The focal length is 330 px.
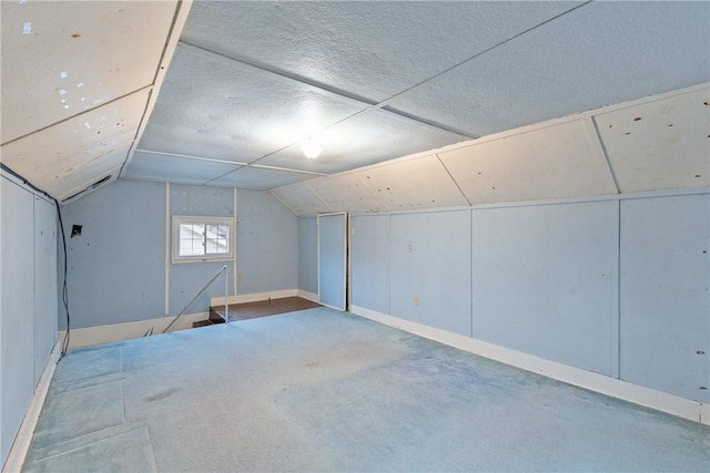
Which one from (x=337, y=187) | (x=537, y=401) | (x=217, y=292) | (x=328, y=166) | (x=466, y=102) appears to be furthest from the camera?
(x=217, y=292)

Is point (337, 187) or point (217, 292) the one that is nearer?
point (337, 187)

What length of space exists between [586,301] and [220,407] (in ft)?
10.3

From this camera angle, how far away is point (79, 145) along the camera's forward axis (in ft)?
6.53

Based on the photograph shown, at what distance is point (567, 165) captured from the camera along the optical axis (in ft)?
8.56

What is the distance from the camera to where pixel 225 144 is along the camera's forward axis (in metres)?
3.02

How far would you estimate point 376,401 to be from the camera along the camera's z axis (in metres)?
2.60

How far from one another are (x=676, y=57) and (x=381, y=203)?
3.36 m

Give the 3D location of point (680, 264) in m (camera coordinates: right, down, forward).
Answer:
(2.34, 0.20, 2.37)

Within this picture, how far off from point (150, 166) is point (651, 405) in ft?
17.7

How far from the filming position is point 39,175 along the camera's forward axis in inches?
85.2

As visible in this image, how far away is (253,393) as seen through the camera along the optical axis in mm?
2723

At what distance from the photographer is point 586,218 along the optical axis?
282 centimetres

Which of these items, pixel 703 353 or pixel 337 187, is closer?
pixel 703 353

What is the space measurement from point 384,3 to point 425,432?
7.85 feet

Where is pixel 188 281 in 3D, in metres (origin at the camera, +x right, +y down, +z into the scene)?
(-2.74, 0.75, 5.41)

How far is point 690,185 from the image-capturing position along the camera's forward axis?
7.54ft

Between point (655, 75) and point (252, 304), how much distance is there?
19.1 ft

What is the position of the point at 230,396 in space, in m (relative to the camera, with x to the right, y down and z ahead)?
(-1.02, 1.30, 2.69)

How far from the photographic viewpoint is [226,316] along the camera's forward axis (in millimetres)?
5020

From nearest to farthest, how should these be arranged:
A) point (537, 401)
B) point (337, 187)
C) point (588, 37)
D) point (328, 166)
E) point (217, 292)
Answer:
point (588, 37), point (537, 401), point (328, 166), point (337, 187), point (217, 292)

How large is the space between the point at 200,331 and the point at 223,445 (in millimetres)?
2684
